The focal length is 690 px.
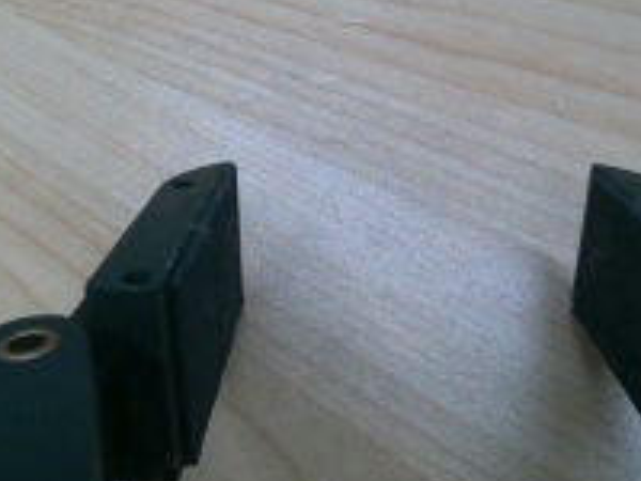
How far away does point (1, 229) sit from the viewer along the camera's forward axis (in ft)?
0.38

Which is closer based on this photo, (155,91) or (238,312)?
(238,312)

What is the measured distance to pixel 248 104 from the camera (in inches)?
4.89

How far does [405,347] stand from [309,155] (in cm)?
3.7

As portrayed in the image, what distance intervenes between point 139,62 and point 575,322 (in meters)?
0.09

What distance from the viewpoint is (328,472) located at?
0.10 meters

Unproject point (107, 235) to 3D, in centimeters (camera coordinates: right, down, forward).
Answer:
(-3.4, -0.1, 11.3)

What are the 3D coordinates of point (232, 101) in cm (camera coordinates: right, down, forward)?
(-1.6, -2.5, 12.4)

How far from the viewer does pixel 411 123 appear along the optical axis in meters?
0.12

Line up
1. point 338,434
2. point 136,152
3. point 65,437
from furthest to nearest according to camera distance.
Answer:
point 136,152, point 338,434, point 65,437

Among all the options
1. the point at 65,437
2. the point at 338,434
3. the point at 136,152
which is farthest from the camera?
the point at 136,152

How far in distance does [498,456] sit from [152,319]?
0.182 feet

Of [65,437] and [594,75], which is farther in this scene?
[594,75]

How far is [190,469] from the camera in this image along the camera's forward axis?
98mm

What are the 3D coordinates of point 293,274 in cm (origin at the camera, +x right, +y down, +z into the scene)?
(-0.4, 0.5, 10.9)

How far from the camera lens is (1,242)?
0.11 meters

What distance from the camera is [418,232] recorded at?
11.2 cm

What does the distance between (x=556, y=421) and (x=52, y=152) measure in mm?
92

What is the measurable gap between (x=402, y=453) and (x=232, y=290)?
1.28 inches

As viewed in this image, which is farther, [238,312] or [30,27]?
[30,27]

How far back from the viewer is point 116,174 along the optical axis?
11.8 centimetres

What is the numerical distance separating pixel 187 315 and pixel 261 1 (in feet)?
0.28

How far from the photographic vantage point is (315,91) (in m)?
0.12
